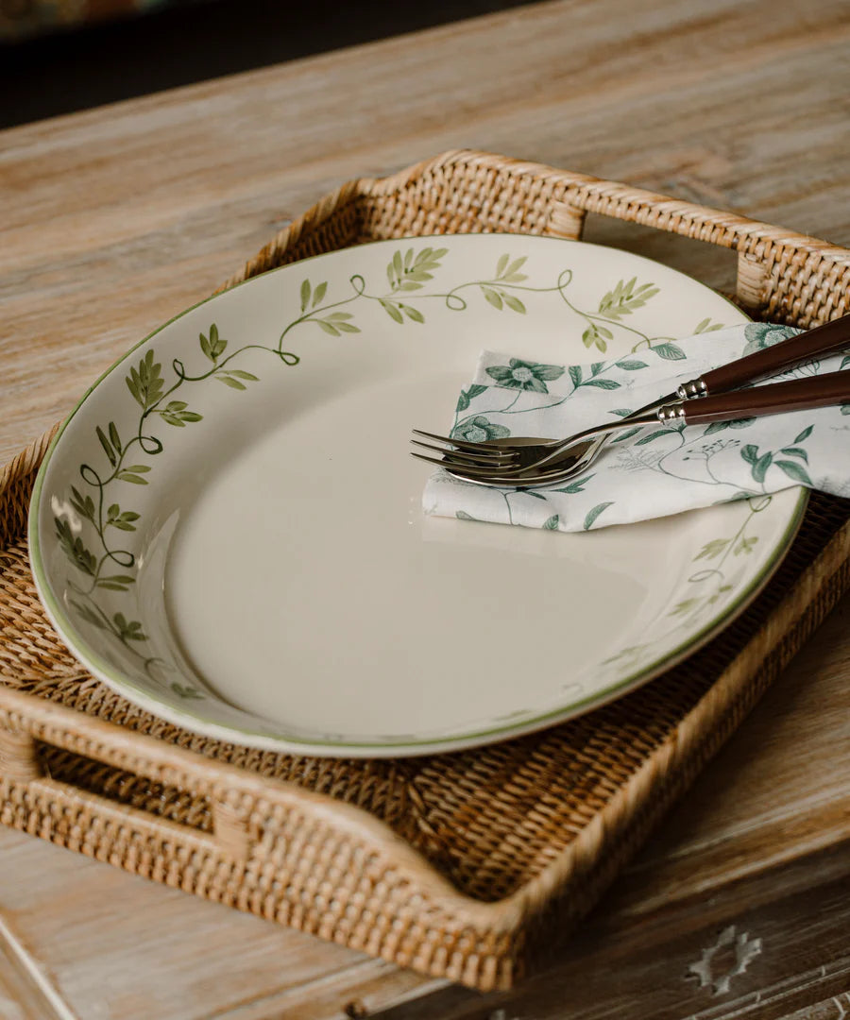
The physical length of the white ceramic platter at (324, 517) comes to roughly thirty-two centimetres.
